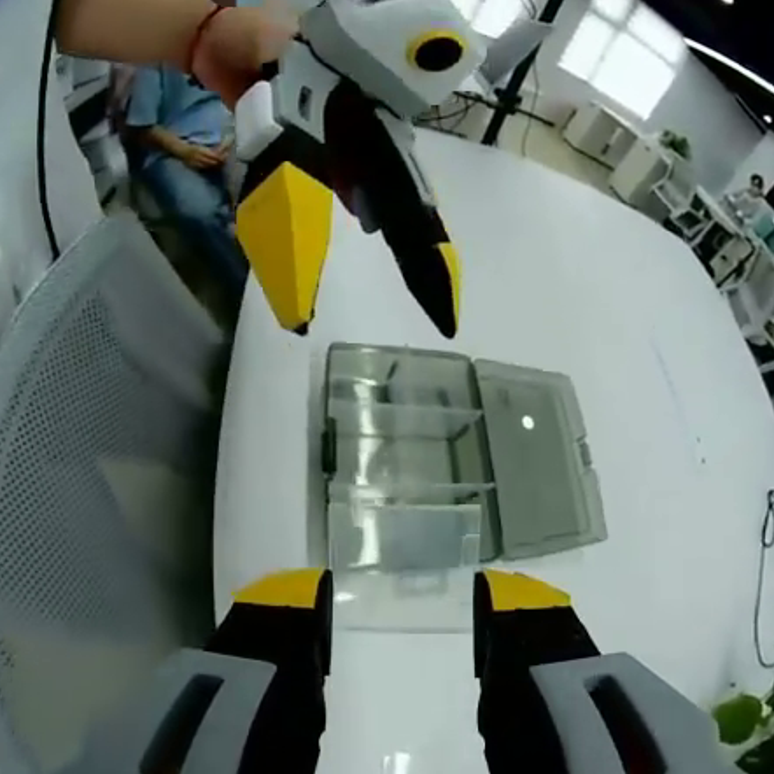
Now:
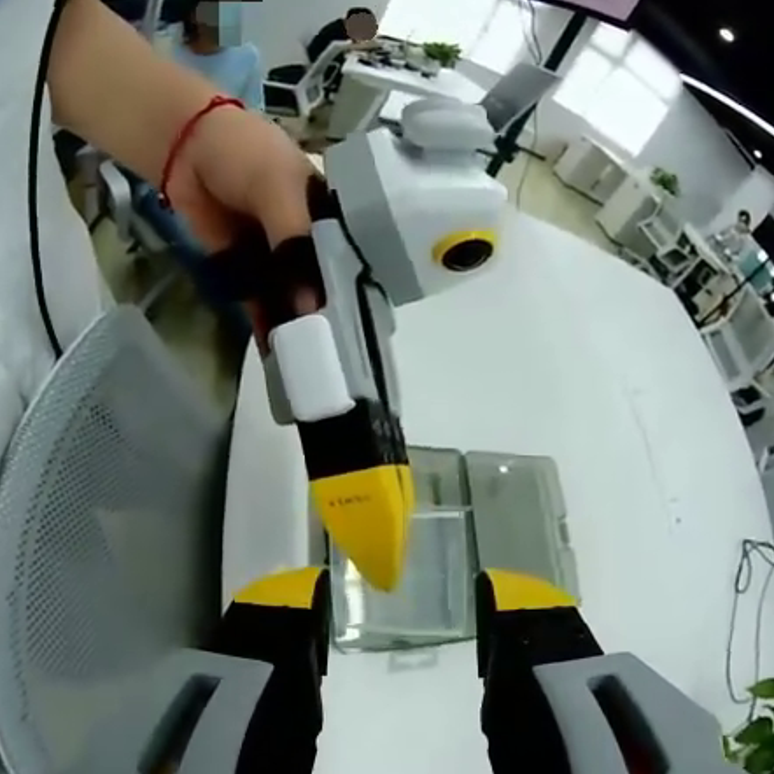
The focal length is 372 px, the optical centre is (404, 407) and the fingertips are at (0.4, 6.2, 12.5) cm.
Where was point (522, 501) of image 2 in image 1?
[538, 415]
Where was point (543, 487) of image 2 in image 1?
[560, 405]
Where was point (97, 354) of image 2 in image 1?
[92, 252]
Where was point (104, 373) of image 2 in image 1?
[98, 270]
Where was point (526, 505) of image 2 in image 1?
[542, 419]
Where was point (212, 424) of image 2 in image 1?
[210, 339]
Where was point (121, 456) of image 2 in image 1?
[111, 356]
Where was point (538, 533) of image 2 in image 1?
[556, 449]
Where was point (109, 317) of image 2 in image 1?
[106, 222]
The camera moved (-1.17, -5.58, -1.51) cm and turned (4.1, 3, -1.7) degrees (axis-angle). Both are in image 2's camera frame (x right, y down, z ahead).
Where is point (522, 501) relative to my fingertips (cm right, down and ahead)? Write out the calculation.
Match in image 1: (538, 415)
Lens distortion: too large to triangulate
Estimated depth ≈ 33.3 cm
Right of the camera ≈ 11.3 cm
Down from the camera ≈ 9.0 cm
Offset = (right, down, depth) - fingertips = (11.3, 9.0, 33.3) - (0.4, 6.2, 12.5) = (10.9, 2.8, 20.8) cm
Would closing now pinch that exact spot? no
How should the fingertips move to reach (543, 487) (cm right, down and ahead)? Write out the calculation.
Match in image 1: (560, 405)
Lens distortion: too large to triangulate
Estimated depth ≈ 34.8 cm
Right of the camera ≈ 14.0 cm
Down from the camera ≈ 8.0 cm
Offset = (right, down, depth) - fingertips = (14.0, 8.0, 34.8) - (0.4, 6.2, 12.5) = (13.6, 1.8, 22.3) cm
Would closing now pinch that exact spot? no
